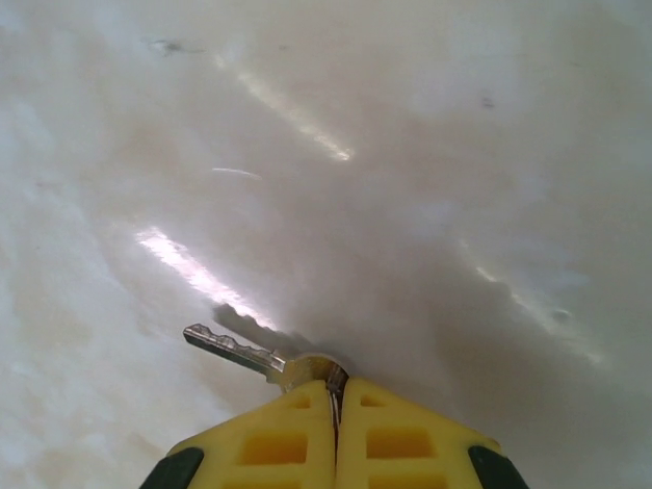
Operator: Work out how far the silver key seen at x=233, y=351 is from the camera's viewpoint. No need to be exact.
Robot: ~4 inches
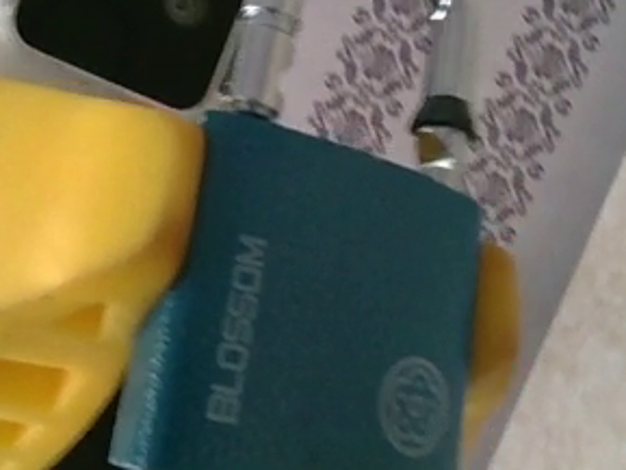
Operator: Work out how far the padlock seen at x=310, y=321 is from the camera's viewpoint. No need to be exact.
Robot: ~3 inches
